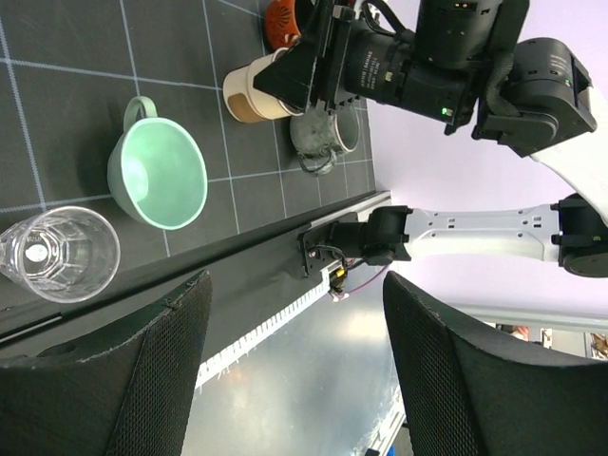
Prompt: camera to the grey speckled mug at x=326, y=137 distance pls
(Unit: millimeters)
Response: 520

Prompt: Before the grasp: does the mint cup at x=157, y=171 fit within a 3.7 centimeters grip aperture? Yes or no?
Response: no

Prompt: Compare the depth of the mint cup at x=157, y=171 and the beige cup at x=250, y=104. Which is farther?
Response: beige cup

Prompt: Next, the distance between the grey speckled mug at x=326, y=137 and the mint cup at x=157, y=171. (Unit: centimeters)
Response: 24.8

